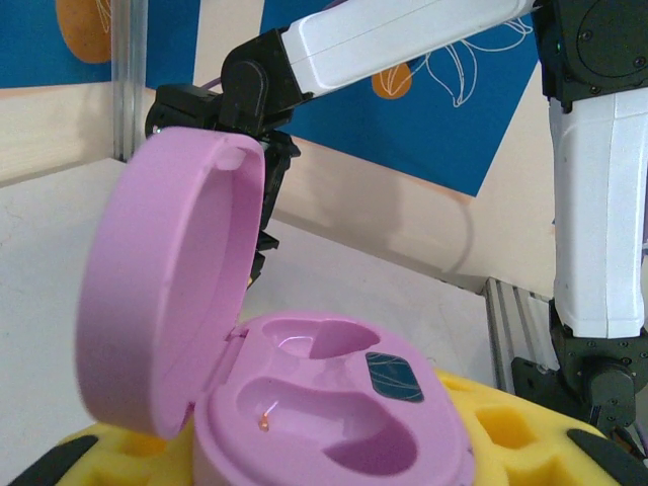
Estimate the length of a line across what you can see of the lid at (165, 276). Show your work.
Actual size ≈ 4.4 cm
Opposite edges: (127, 428), (203, 131)
Size in the image = √((203 - 127)² + (428 - 131)²) = 307 px
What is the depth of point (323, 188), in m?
0.719
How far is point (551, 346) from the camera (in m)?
0.551
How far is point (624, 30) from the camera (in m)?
0.236
